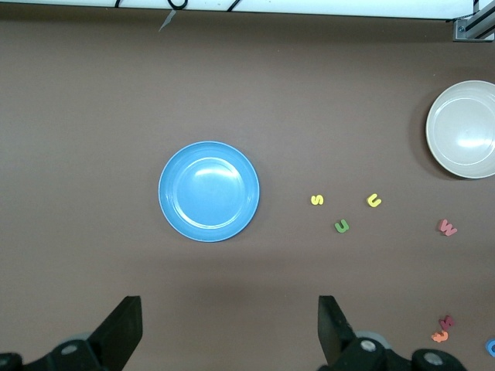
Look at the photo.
1. Tell me the end-effector-frame translation to the blue plate at pixel (209, 185). No need to be exact. Use a full sentence.
In the tool frame, the blue plate at pixel (209, 185) is offset from the fingertips by 0.07 metres to the left, 0.03 metres up and 0.44 metres forward.
